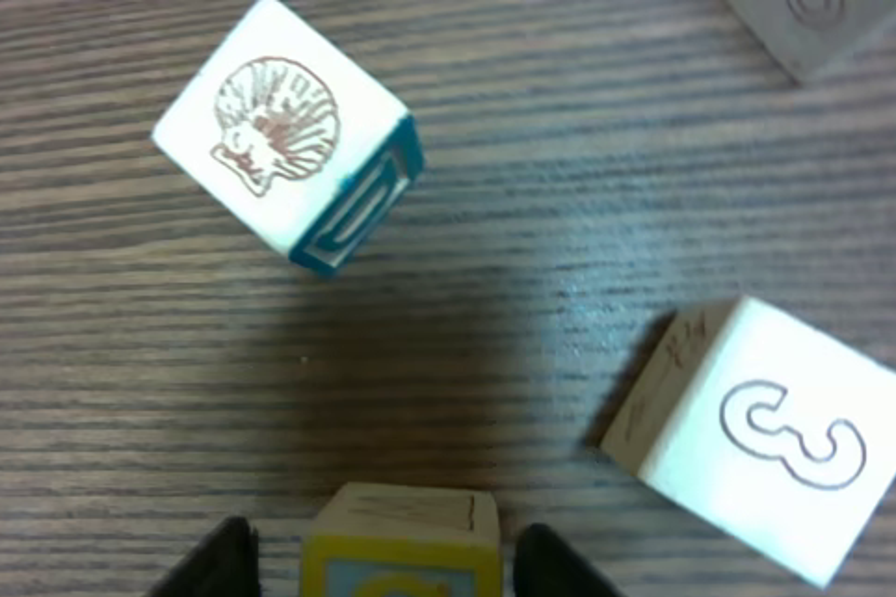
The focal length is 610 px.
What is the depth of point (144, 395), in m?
0.129
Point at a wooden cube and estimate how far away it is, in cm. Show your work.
Pixel: (400, 573)
Opposite edges: (302, 576), (500, 576)
Size in pixels = 500 - 302 = 198 px
Real size: about 2.7 cm
Depth = focal length * real size / size in pixels = 610 * 2.7 / 198 = 8.3 cm
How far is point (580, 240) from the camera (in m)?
0.119
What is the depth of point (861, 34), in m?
0.095
